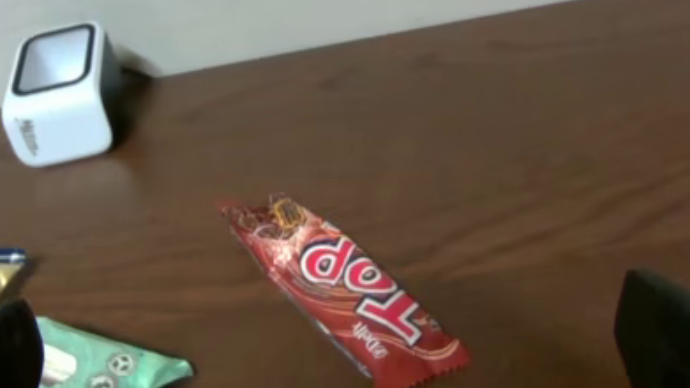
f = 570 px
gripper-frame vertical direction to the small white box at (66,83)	down
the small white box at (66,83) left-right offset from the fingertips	left by 207mm
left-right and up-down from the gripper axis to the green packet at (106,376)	left by 95mm, down by 144mm
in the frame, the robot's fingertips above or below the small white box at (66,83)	below
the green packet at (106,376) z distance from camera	264mm
